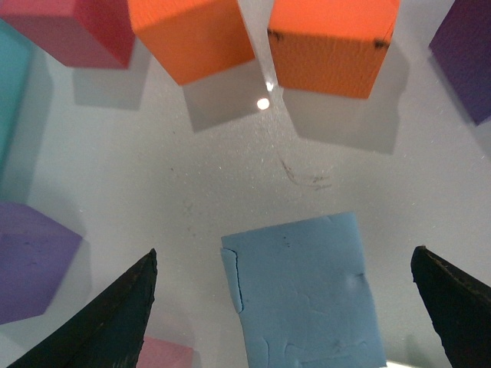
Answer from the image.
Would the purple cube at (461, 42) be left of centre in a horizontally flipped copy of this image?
yes
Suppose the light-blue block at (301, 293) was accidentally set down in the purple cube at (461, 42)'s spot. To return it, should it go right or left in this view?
left
